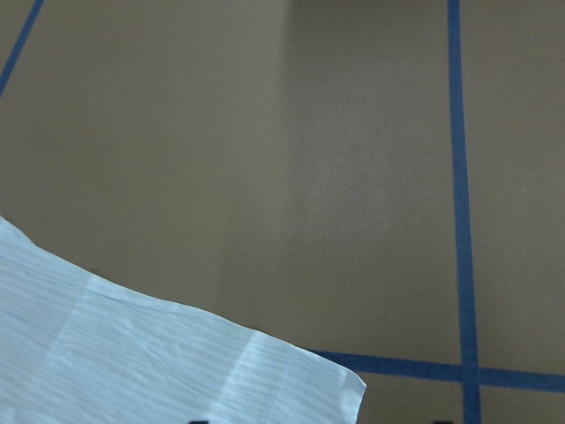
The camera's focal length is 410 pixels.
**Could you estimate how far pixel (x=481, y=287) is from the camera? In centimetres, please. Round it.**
About 26 centimetres.

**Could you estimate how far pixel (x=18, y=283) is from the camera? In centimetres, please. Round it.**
About 30 centimetres.

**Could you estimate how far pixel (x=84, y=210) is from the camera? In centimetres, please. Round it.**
About 32 centimetres.

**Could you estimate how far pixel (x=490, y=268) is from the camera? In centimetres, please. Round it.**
About 27 centimetres.

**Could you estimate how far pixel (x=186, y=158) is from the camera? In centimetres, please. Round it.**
About 32 centimetres.

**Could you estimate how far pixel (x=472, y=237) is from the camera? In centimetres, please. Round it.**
About 28 centimetres.

